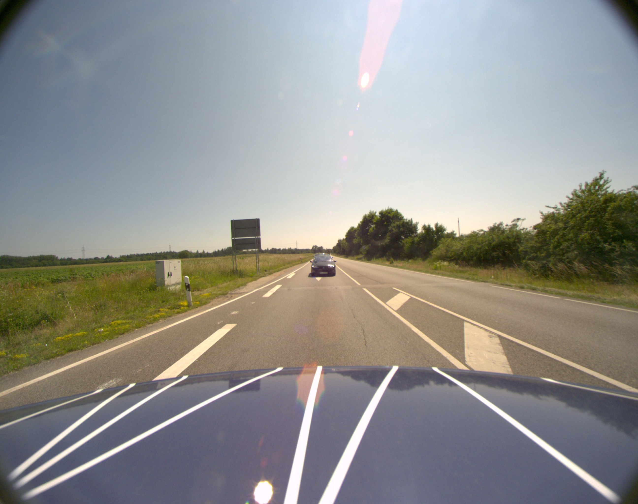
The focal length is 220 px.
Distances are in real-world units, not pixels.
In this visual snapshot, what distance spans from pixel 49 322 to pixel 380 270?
59.5 feet

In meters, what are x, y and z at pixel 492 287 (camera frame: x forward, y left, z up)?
(9.70, -7.46, -1.41)

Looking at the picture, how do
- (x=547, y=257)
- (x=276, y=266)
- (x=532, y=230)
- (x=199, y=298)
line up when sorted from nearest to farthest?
(x=199, y=298) → (x=547, y=257) → (x=532, y=230) → (x=276, y=266)

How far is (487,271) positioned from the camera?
52.3 feet

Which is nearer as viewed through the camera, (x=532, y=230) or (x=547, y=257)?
(x=547, y=257)

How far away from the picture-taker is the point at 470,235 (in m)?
19.3

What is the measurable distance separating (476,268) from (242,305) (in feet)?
55.6

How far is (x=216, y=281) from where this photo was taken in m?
13.3

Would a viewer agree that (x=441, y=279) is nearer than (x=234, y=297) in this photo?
No

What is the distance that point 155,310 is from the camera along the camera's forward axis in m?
7.28

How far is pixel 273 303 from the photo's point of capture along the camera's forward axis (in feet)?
25.5

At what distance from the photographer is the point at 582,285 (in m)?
8.64

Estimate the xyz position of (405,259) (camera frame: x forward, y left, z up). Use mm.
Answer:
(31362, -11883, -754)

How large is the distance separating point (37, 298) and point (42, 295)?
4.76ft

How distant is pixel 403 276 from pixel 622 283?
8.32m

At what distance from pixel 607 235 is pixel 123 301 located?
20.6m

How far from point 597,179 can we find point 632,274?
13536 millimetres

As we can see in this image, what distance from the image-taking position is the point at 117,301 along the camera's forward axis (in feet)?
25.8

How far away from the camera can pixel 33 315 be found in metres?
6.07

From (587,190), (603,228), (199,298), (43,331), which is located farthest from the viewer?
(587,190)

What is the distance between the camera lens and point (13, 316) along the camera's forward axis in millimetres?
6099

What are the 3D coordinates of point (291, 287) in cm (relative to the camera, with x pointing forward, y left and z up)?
(1131, 146, -164)

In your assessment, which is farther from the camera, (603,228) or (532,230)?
(532,230)
